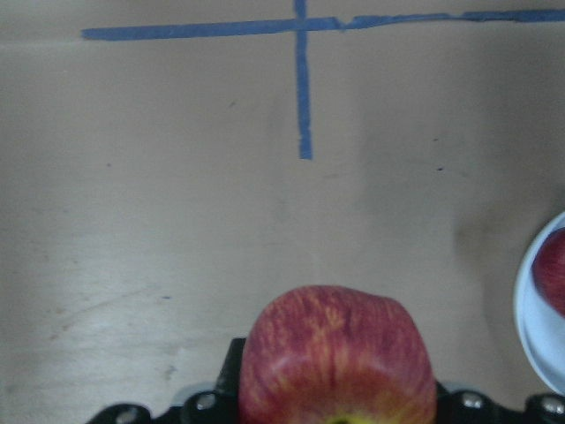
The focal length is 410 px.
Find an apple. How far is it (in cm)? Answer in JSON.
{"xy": [336, 355], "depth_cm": 11.6}
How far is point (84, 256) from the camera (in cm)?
31.4
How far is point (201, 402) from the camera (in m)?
0.11
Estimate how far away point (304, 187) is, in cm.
32.3
